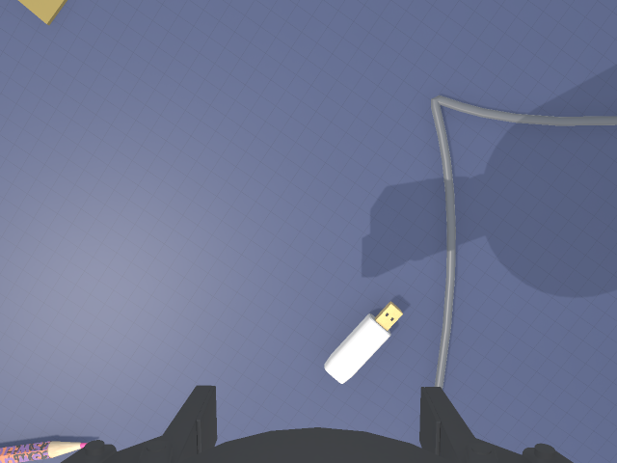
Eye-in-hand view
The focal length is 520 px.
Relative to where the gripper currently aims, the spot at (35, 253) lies 5.8 in left and 1.3 in up.
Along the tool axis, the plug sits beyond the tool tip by 3.7 in.
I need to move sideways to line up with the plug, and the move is 0.9 in right.
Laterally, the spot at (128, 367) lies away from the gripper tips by 4.0 in left.
